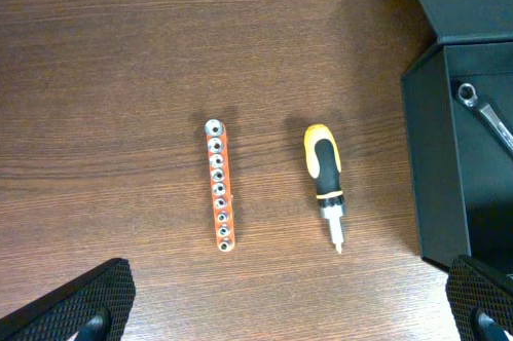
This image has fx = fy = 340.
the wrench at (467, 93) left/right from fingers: right: 17.4 centimeters
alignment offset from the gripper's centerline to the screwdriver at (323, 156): right: 2.7 centimeters, down: 5.7 centimeters
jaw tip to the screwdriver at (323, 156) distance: 20.4 centimeters
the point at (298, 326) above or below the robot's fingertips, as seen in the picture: below
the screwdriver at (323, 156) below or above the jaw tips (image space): above
